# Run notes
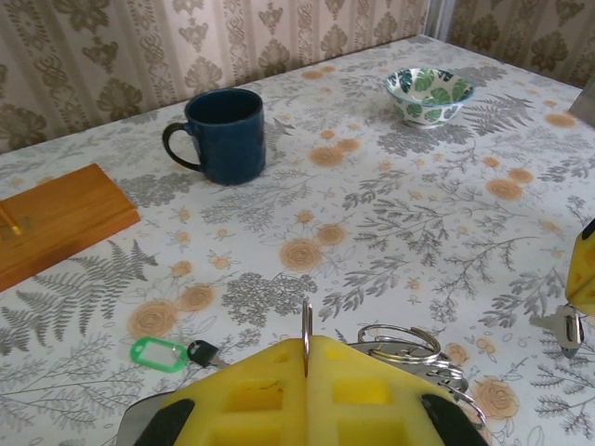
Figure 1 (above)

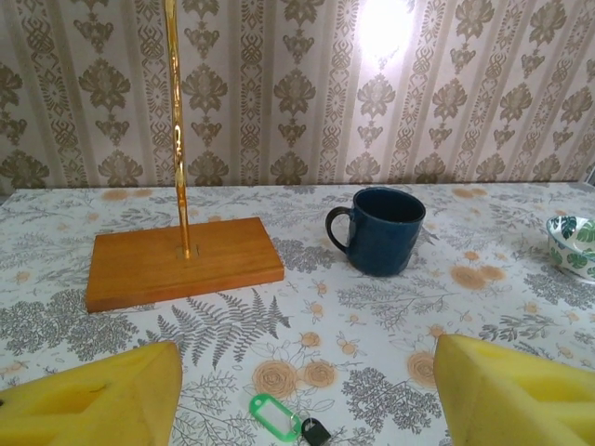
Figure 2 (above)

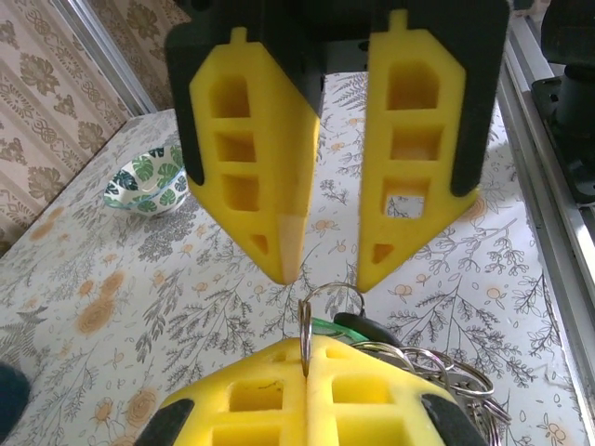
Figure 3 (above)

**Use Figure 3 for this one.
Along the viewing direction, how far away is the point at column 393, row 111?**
Depth: 3.0 inches.

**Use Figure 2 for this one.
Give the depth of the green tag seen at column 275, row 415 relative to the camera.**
I'd estimate 11.6 inches.

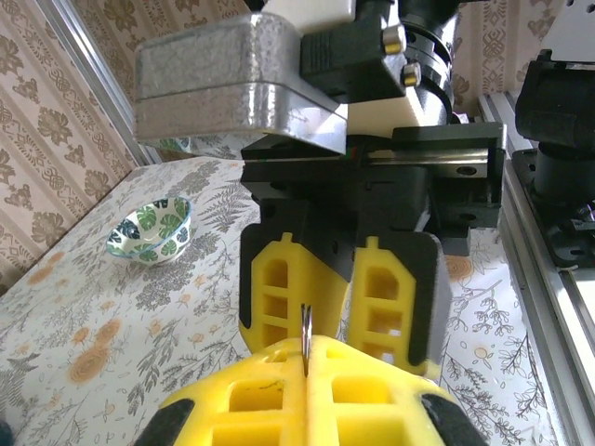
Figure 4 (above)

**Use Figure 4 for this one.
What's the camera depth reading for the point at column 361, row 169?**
Looks like 4.8 inches.

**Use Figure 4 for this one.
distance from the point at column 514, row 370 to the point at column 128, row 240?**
They're about 18.9 inches apart.

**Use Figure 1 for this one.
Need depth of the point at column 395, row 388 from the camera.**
It's about 2.6 inches away.

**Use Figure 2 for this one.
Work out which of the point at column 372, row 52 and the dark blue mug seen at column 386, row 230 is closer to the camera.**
That's the dark blue mug seen at column 386, row 230.

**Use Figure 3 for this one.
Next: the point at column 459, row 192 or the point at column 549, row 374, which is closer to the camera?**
It looks like the point at column 459, row 192 is nearer.

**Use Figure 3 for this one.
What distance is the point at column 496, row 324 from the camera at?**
The point at column 496, row 324 sits about 10.1 inches away.

